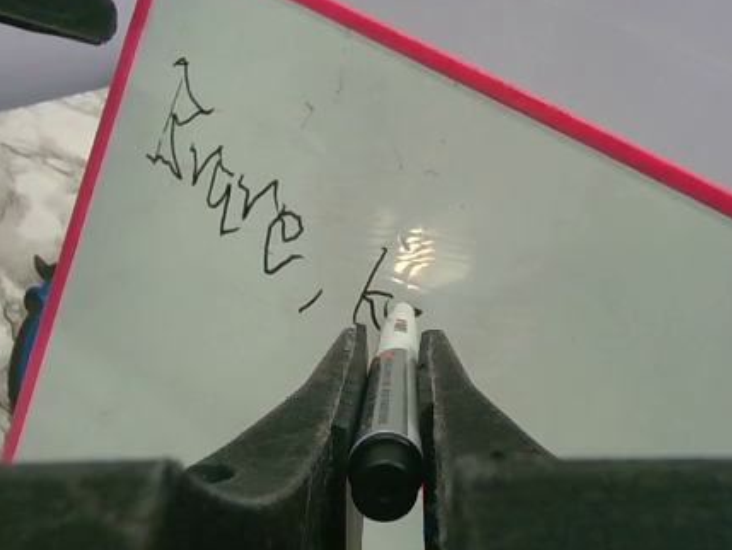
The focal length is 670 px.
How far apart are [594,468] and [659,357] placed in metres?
0.168

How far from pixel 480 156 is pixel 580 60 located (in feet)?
1.305

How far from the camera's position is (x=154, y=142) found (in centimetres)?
25.5

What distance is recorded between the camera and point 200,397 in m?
0.261

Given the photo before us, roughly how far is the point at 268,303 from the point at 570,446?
0.113m

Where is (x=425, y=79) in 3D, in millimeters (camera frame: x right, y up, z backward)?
(19, 60, -205)

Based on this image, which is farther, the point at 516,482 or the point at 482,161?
the point at 482,161

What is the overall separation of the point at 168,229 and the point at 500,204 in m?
0.129

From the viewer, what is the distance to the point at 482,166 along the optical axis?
201mm

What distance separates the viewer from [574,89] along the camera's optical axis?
0.554 metres

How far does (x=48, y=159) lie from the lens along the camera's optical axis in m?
0.600

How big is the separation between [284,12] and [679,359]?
16.6 cm

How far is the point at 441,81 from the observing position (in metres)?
0.203

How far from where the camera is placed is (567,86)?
55.6 cm

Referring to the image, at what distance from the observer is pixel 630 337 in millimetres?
187

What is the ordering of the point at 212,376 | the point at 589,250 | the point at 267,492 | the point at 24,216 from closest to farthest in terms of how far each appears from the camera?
1. the point at 267,492
2. the point at 589,250
3. the point at 212,376
4. the point at 24,216

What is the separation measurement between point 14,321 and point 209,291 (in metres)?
0.262

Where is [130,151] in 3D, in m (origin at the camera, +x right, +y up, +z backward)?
(-0.089, 0.047, -0.261)

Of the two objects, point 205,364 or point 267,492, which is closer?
point 267,492

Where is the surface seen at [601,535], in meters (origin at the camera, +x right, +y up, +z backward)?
(0.011, -0.013, -0.031)

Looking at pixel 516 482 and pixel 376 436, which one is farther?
pixel 376 436

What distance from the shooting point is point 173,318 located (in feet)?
0.860

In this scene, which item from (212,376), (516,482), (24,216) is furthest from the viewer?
(24,216)
